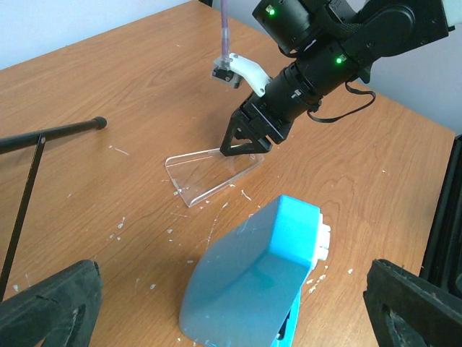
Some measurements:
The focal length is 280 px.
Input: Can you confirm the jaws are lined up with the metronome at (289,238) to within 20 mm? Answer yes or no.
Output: no
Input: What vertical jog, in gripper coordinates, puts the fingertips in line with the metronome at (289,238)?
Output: down by 21 mm
